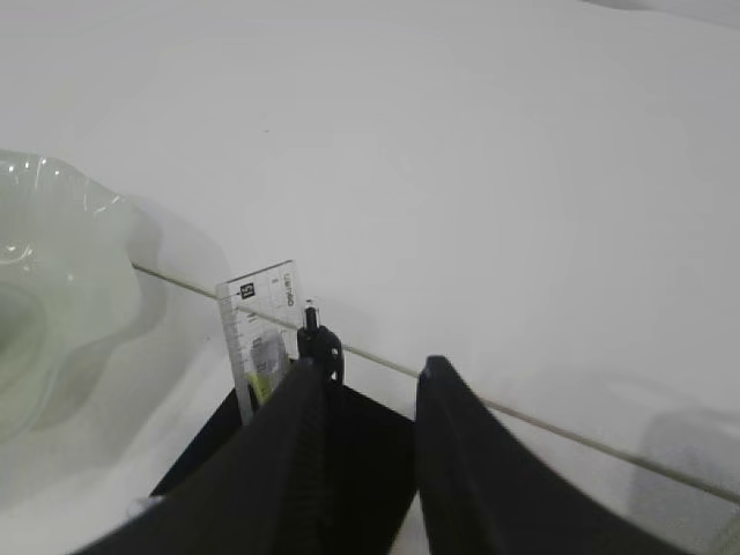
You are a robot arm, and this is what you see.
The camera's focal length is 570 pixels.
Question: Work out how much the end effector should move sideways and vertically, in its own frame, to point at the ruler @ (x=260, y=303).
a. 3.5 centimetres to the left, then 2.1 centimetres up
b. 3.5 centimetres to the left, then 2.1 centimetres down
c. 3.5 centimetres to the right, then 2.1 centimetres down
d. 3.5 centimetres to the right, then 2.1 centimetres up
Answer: b

